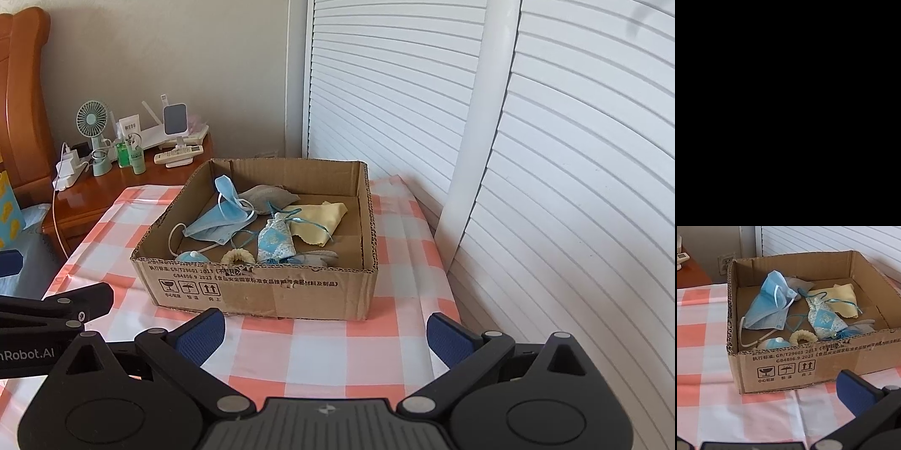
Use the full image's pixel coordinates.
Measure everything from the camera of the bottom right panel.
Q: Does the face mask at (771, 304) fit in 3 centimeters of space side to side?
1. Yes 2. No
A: 2
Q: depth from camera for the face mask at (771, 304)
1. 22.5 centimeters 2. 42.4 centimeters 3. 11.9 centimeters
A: 2
